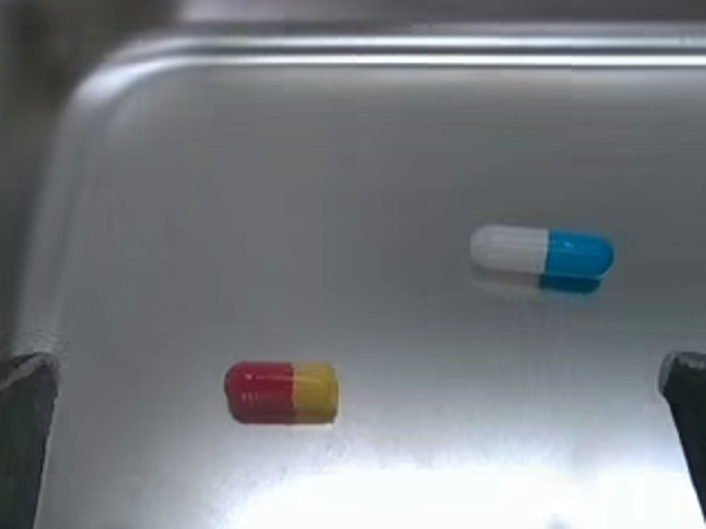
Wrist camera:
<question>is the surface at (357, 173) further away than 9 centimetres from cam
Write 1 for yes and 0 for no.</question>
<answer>1</answer>
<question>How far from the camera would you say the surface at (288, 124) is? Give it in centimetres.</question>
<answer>17.7 centimetres</answer>
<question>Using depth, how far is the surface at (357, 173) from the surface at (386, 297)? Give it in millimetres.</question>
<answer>28 millimetres</answer>
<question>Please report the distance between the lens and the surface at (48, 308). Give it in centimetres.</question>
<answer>15.4 centimetres</answer>
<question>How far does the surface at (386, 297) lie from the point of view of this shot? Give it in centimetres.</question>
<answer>15.6 centimetres</answer>
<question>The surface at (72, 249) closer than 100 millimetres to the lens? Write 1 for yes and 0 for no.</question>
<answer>0</answer>
